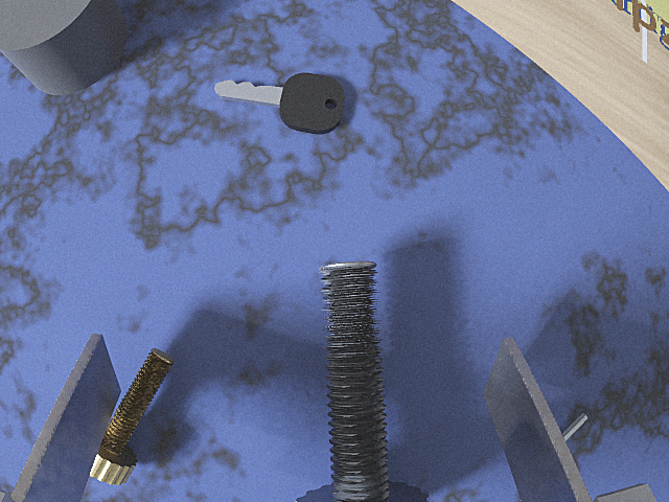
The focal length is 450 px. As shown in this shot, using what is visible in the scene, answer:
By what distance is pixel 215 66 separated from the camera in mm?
146

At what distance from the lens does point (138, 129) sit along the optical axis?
140 mm

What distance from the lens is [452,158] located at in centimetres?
14.9

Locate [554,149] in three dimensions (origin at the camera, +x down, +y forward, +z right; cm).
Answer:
(-3.8, 15.5, 8.4)

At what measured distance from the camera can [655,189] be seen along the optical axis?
0.521 feet

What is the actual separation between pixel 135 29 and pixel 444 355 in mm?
160

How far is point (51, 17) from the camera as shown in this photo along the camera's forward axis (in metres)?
0.11

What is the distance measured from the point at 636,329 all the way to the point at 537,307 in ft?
0.16

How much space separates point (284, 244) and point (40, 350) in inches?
3.55

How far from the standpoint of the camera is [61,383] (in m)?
0.12

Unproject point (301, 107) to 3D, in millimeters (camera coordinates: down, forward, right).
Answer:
(-47, 143, -10)

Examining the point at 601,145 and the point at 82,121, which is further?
the point at 601,145

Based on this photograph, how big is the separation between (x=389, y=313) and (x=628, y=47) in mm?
173

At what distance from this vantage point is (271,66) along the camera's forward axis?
0.484 ft

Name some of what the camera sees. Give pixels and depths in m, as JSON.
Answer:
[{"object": "bolt", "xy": [125, 419], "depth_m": 0.114}, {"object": "cylinder", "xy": [59, 40], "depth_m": 0.110}, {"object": "key", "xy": [294, 100], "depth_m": 0.143}]

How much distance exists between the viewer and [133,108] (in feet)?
0.46
